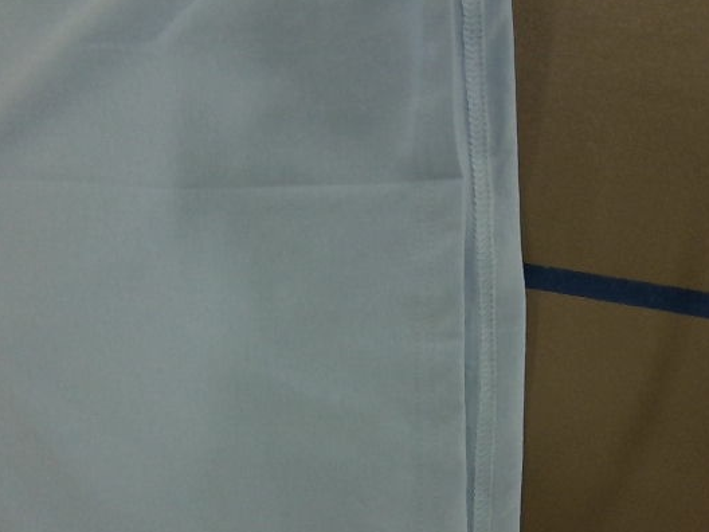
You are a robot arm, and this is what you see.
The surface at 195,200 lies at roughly 26.5 centimeters from the camera.
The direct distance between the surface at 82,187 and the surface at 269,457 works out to 14.2 centimeters.
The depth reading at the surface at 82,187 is 27.5 centimeters.
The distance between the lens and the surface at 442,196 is 24.3 centimeters.
